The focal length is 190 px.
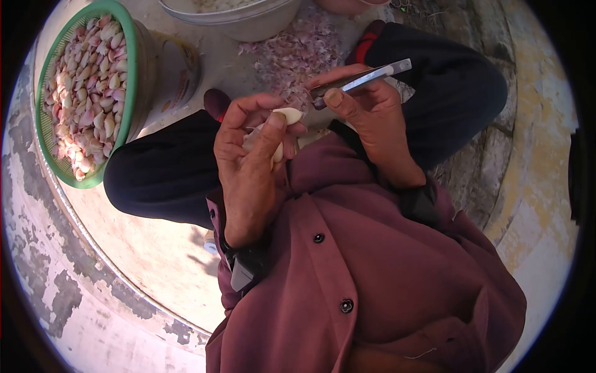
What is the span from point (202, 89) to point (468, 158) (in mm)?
1485

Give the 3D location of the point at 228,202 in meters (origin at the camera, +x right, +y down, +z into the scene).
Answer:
(-0.064, 0.024, 0.180)

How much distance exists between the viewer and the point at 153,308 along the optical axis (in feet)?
4.541

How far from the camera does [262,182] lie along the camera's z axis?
16.7 centimetres

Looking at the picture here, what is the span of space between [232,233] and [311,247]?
0.287ft

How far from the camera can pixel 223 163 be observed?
170 millimetres

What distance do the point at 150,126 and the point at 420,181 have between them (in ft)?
2.726

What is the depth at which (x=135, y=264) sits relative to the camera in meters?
1.045

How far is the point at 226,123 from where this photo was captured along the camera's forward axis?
0.547 ft

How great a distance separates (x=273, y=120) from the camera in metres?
0.162

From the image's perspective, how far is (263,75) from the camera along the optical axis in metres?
0.548

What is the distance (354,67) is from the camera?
0.525ft

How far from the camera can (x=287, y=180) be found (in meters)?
0.308

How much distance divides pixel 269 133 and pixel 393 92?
0.132m

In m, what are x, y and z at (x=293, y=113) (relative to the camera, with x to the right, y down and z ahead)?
(0.001, -0.058, 0.169)

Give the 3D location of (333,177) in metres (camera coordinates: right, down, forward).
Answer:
(0.064, 0.000, 0.294)

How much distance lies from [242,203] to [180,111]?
595 millimetres

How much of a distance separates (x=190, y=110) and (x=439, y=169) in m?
1.579
